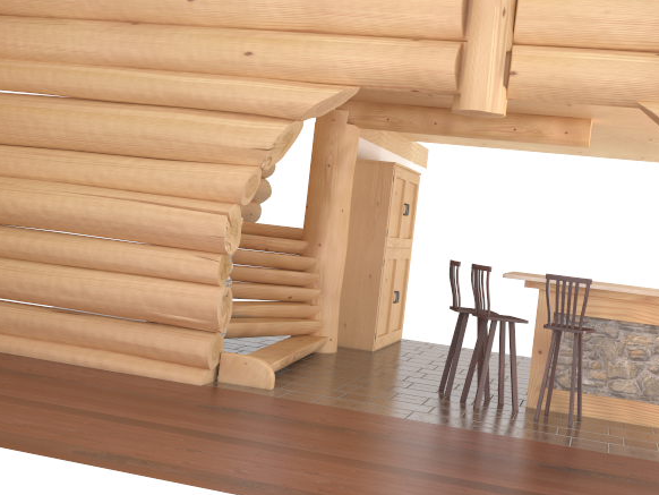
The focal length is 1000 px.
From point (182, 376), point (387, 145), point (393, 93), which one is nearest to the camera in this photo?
point (182, 376)

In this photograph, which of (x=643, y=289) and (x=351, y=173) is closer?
(x=643, y=289)

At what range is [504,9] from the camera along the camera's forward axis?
8163 millimetres

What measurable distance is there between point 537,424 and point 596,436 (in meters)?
0.52

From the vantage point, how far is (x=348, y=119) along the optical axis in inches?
473

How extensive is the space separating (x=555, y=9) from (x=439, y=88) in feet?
3.68

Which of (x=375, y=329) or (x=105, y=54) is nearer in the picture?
(x=105, y=54)

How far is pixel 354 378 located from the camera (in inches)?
405

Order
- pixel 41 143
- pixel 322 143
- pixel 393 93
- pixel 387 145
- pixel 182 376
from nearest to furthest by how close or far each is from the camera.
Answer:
pixel 182 376 → pixel 41 143 → pixel 393 93 → pixel 322 143 → pixel 387 145

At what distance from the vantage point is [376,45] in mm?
8508

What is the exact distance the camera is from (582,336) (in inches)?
366

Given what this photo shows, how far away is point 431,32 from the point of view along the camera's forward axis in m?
8.45

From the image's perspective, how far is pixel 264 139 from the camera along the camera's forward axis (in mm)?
8828

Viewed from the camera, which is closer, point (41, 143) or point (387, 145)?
point (41, 143)

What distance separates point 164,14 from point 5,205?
7.64ft

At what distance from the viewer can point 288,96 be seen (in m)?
8.69

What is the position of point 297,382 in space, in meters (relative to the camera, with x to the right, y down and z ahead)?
(-0.31, 1.29, 9.64)

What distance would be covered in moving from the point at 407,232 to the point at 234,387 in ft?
18.9

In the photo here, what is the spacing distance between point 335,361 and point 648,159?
6591mm

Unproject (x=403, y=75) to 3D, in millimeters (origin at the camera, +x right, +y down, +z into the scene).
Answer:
(624, -1450, 8448)

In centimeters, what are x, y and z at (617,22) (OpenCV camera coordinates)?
(228, -179, 798)

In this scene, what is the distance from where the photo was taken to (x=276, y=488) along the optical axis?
5.80m

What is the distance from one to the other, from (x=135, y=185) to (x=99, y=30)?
1.48 meters
